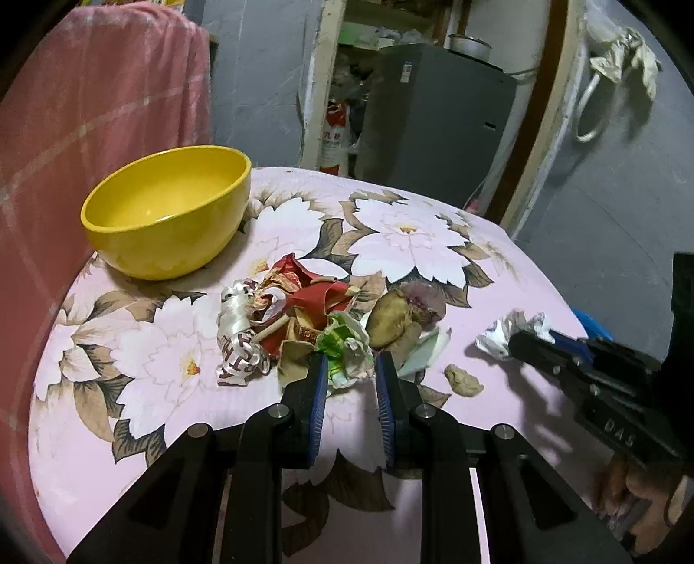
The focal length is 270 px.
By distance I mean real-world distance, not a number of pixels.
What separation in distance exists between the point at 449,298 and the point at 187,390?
0.592 feet

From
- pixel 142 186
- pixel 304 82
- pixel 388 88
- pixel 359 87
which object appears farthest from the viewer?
pixel 359 87

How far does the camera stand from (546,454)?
0.354ft

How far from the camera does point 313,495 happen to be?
8.8 cm

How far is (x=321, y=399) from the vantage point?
0.091 metres

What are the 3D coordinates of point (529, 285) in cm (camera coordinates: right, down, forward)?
(16.5, -0.6, 20.3)

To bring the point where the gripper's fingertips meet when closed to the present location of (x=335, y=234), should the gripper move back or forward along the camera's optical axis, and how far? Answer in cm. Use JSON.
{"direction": "forward", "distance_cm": 7.1}

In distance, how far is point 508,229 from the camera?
816mm

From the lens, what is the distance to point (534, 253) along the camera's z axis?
81.5 centimetres

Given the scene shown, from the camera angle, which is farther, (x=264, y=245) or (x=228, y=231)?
(x=264, y=245)

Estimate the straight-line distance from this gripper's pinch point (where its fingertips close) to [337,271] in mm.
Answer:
74

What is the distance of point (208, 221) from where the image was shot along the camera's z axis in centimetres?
13.6

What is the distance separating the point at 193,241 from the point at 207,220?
0.049 ft

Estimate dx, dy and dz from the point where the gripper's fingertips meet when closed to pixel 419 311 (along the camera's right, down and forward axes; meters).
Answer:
(0.042, -0.023, 0.023)

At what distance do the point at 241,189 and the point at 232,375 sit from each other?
0.114 meters

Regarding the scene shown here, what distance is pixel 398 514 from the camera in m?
0.085

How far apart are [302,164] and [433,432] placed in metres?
0.622

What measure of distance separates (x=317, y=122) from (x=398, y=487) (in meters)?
0.624

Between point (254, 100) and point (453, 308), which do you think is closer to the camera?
point (453, 308)

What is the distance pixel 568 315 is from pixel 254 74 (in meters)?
0.649

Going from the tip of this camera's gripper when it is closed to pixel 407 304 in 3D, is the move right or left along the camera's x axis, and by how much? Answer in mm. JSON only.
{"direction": "right", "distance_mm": 34}

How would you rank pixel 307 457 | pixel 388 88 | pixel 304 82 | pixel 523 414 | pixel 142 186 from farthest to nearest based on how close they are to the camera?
pixel 388 88 → pixel 304 82 → pixel 142 186 → pixel 523 414 → pixel 307 457

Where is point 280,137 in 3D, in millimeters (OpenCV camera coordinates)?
(-151, -344, 507)

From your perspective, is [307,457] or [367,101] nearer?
[307,457]

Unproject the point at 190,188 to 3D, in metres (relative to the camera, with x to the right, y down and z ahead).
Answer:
(-0.146, -0.096, 0.201)

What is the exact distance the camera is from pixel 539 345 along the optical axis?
12.5 cm

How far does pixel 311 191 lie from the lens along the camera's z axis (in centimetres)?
22.6
